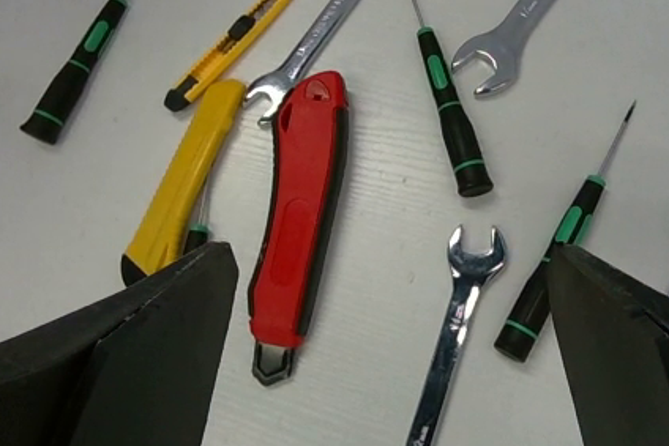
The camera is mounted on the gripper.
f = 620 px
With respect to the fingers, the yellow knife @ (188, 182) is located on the left.
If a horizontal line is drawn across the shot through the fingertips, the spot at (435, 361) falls below it.
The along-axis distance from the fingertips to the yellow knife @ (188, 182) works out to 0.126 m.
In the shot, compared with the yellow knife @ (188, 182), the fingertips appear lower.
